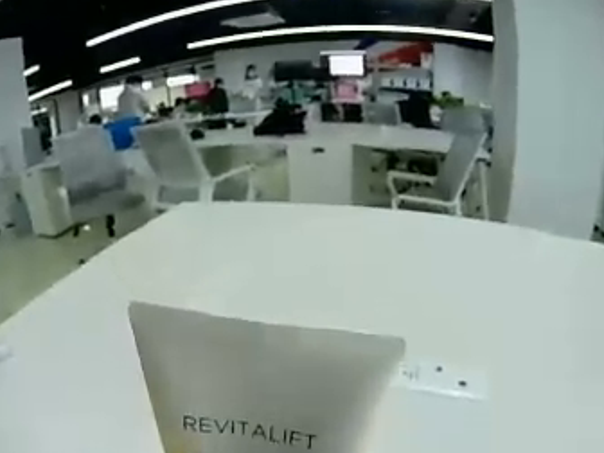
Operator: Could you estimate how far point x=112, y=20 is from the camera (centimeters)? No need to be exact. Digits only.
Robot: 419
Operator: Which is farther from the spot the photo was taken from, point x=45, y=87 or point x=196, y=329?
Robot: point x=45, y=87
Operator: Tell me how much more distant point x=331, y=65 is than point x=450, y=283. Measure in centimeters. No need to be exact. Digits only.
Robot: 398
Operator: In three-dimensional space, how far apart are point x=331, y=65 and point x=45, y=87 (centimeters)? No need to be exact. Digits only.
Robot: 424
